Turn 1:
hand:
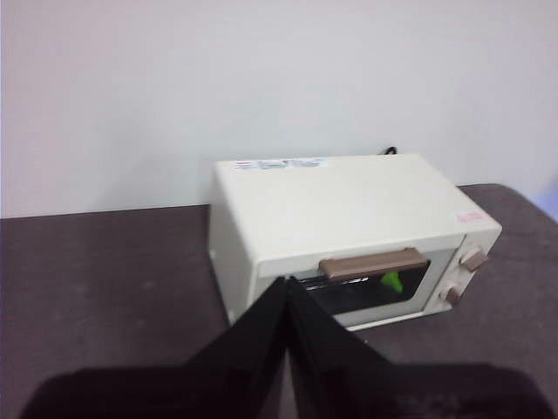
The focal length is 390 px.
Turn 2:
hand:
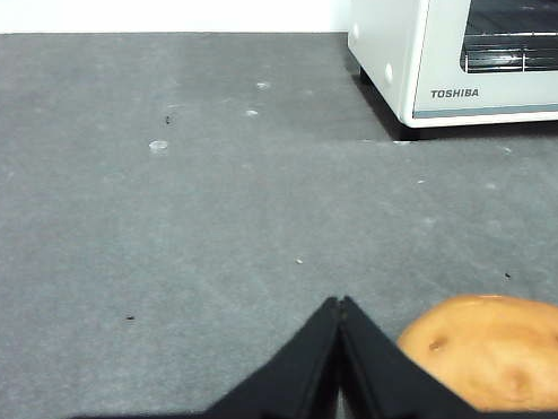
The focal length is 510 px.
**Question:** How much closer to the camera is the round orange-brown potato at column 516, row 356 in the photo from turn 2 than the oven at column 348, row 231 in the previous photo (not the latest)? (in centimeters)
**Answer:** 29.1 cm.

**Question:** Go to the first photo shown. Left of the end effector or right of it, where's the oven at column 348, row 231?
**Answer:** Right.

